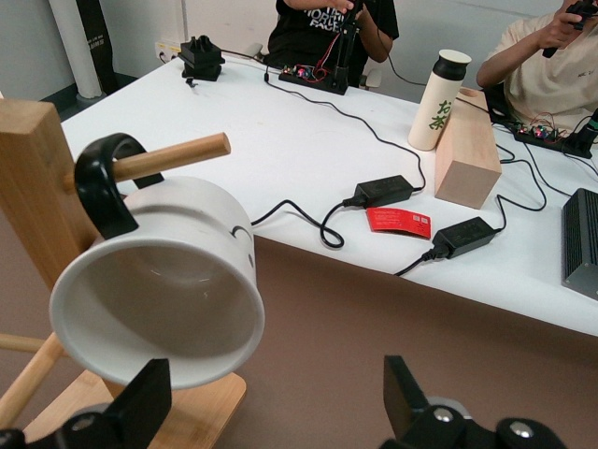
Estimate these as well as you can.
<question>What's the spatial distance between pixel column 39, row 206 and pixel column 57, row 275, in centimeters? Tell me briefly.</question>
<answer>Measured point to point, pixel column 39, row 206 and pixel column 57, row 275 are 5 cm apart.</answer>
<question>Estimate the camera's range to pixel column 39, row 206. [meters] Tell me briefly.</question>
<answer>Measured from the camera, pixel column 39, row 206 is 0.16 m away.</answer>
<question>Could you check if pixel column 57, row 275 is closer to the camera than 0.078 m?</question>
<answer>No.</answer>
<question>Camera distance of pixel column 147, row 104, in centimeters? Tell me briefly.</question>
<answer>From where the picture was taken, pixel column 147, row 104 is about 86 cm away.</answer>
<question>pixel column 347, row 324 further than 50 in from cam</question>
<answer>No.</answer>
